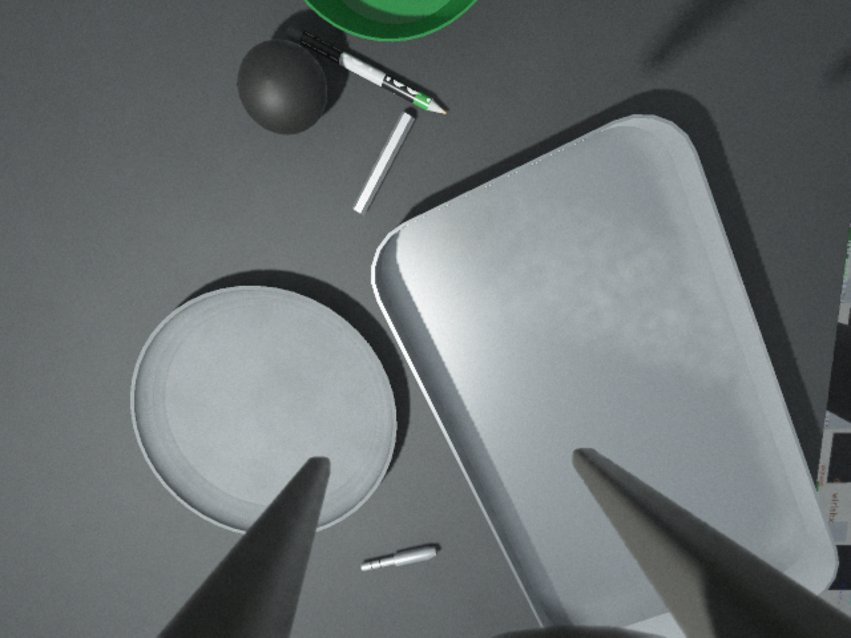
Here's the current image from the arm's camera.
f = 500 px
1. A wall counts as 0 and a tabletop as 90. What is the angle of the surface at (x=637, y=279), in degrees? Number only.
90
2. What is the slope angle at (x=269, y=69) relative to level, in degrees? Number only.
10
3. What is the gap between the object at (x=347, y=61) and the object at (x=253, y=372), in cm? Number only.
15.0
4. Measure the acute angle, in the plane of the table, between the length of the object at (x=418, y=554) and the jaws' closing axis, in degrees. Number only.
16
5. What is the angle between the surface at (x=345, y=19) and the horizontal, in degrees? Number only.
59
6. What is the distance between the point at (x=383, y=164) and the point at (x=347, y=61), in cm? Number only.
6.8
